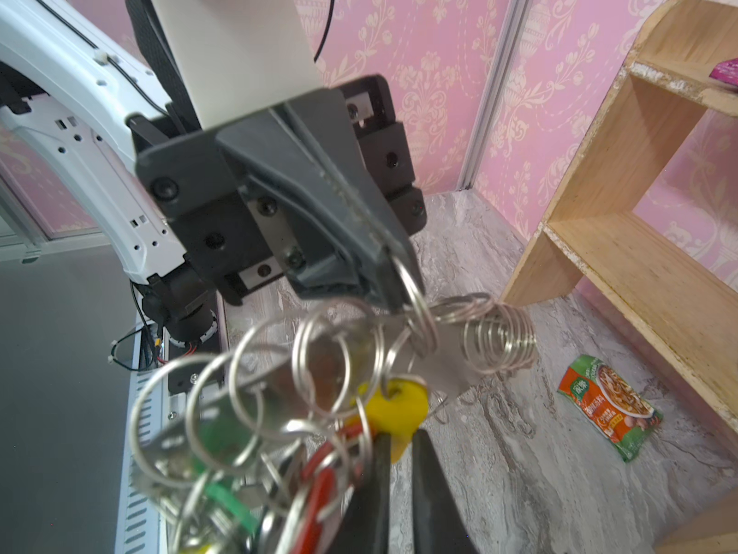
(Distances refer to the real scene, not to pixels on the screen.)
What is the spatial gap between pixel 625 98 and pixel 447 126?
0.527m

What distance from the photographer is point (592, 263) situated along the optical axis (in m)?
0.409

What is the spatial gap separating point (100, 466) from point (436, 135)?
879mm

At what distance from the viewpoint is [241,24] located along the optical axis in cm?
11.5

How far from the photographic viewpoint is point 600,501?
41.0 centimetres

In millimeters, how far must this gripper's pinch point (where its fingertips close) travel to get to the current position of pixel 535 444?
477

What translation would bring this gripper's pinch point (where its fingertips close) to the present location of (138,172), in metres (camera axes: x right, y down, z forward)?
(-0.080, -0.079, 0.010)

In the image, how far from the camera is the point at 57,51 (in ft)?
0.818

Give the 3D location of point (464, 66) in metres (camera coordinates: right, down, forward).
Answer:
(0.238, -0.486, 0.733)

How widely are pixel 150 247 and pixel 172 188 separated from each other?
0.356 metres

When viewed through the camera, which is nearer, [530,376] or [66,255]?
[530,376]

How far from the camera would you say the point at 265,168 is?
92mm

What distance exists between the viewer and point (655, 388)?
52.5cm

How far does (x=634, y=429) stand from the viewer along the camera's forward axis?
45.9 cm

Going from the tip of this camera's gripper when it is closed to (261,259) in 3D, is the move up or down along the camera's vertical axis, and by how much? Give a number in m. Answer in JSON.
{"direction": "up", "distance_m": 0.055}

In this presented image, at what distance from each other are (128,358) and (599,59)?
961 millimetres

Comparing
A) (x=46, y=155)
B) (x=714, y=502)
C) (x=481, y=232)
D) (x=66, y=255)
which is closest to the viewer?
(x=46, y=155)

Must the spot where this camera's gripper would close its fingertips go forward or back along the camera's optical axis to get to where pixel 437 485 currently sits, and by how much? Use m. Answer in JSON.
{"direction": "back", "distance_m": 0.025}

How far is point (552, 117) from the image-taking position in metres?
0.669

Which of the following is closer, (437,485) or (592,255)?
(437,485)

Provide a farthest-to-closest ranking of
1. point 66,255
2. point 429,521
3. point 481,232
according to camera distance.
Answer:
point 481,232 > point 66,255 > point 429,521

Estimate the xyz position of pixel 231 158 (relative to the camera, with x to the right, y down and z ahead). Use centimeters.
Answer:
(-4.3, -3.6, 10.4)

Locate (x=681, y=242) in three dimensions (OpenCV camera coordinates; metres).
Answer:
(0.548, -0.056, 0.490)

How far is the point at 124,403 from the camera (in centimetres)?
47.2

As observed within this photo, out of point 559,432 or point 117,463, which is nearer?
point 117,463

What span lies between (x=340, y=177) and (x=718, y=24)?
0.522 meters

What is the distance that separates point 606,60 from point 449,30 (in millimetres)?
327
